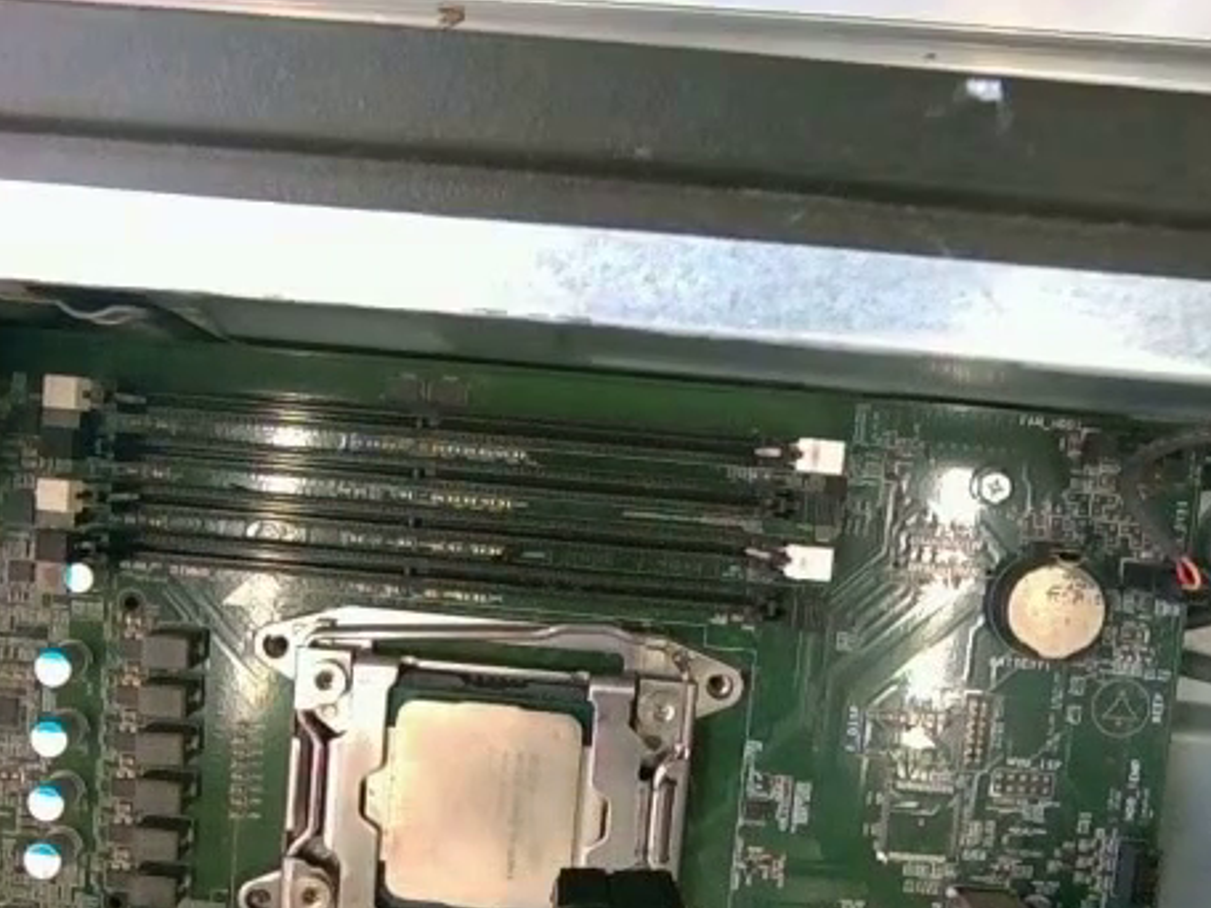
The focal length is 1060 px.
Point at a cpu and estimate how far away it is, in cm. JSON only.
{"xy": [487, 808], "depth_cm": 22.0}
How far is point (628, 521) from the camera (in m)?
0.222
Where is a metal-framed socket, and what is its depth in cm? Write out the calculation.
Position in the image: (317, 800)
Endpoints: (290, 780), (682, 808)
Size in the image = sqrt((682 - 290)^2 + (808 - 780)^2) = 393 px
Real size: about 8.3 cm
Distance from the camera = focal length * real size / size in the image = 1060 * 8.3 / 393 = 22.4 cm
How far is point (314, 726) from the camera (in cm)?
22.4
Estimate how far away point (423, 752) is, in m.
0.220
